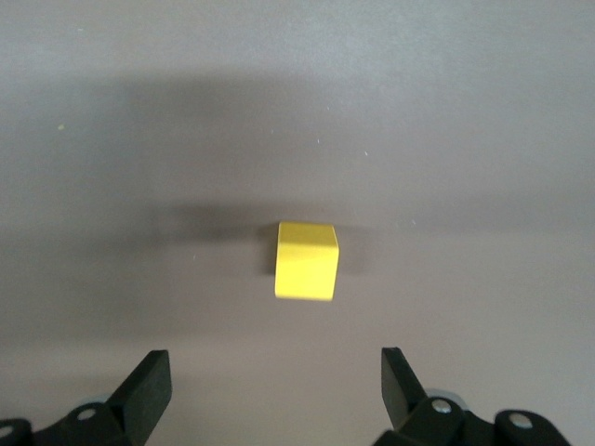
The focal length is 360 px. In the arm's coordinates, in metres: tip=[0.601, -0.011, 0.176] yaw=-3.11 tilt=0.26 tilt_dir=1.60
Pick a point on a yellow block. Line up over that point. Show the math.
Yellow block: pixel (307, 245)
Spot straight below the gripper: (285, 215)
Gap right in the picture ≈ 0.019 m
Gap up in the picture ≈ -0.010 m
Picture right, in the arm's axes = (cos(yaw), sin(yaw)) = (cos(-3.11), sin(-3.11)) = (-1.000, -0.032)
Picture up, in the arm's axes = (-sin(yaw), cos(yaw)) = (0.032, -1.000)
Move = gap right · picture right + gap up · picture up = 0.019 · (-1.000, -0.032) + (-0.010) · (0.032, -1.000) = (-0.019, 0.009) m
Goal = tip + move = (0.601, -0.011) + (-0.019, 0.009) = (0.582, -0.002) m
Length of the move = √((-0.019)² + 0.009²) = 0.021 m
Lined up to begin with (within 0.02 m)? 0.021 ≥ 0.02, so no
